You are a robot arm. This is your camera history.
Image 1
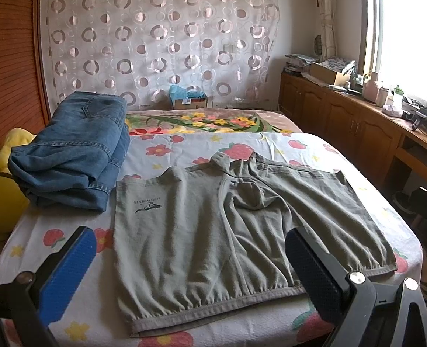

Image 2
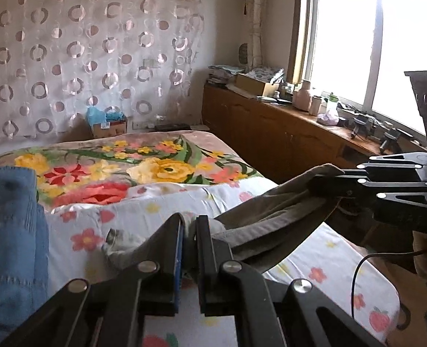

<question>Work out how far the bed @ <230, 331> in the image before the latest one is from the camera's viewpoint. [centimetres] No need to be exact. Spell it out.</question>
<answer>Eighteen centimetres</answer>
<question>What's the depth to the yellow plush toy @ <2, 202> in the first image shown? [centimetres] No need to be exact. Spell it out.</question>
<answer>Thirty-eight centimetres</answer>
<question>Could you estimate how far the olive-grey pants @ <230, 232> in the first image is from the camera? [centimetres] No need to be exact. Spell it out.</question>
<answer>Twenty-eight centimetres</answer>
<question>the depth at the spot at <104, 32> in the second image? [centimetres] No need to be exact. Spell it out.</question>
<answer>One hundred forty-three centimetres</answer>
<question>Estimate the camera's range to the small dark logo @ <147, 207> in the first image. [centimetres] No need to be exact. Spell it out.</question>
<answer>Thirty-three centimetres</answer>
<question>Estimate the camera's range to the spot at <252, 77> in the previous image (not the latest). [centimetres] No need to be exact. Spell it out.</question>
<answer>Two hundred ten centimetres</answer>
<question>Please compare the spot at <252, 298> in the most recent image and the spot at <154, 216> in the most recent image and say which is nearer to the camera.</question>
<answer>The spot at <252, 298> in the most recent image</answer>
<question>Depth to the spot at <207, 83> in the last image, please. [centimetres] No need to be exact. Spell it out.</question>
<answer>Two hundred twenty centimetres</answer>
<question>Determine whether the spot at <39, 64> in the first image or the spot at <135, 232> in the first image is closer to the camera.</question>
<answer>The spot at <135, 232> in the first image</answer>
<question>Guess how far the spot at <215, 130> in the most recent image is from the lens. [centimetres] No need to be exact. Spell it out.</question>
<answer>Two hundred twenty-one centimetres</answer>
